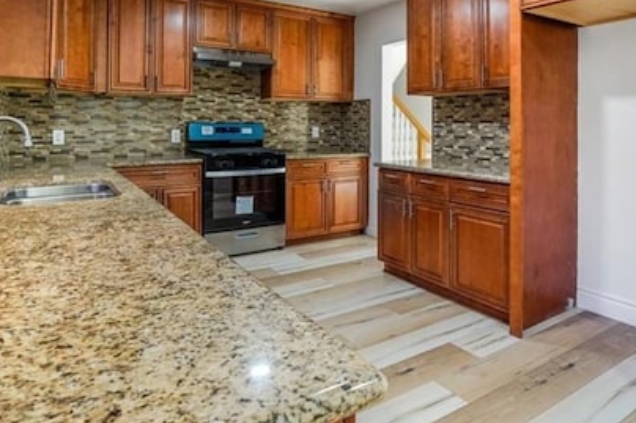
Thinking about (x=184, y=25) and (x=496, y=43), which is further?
(x=184, y=25)

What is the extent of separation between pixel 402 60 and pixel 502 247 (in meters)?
2.85

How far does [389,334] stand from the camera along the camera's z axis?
9.07 feet

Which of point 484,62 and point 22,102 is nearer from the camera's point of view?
point 484,62

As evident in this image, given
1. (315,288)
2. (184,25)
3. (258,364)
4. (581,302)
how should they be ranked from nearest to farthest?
(258,364) → (581,302) → (315,288) → (184,25)

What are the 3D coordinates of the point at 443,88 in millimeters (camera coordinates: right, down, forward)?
(905, -886, 3386)

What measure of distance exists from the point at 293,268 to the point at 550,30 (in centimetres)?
259

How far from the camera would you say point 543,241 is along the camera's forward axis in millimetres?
2684

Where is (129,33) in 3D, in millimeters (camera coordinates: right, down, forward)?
(-1505, -1458, 4121)

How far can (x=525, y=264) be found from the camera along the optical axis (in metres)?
2.59

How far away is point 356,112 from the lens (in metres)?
5.13

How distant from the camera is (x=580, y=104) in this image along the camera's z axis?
109 inches

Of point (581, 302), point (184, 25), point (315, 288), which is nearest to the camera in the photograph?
point (581, 302)

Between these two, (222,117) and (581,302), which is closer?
(581,302)

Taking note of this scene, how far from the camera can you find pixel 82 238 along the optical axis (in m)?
1.38

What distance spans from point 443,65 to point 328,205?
1.93m

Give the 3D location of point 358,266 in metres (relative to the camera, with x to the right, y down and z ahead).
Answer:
(0.34, 0.44, 4.05)

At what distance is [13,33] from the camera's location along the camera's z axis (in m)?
2.67

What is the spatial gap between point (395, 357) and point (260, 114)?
325 centimetres

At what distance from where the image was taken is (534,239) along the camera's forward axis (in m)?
2.62

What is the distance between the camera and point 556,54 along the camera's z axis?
2628 mm

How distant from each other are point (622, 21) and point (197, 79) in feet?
11.9

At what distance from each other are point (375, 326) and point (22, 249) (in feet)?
6.52
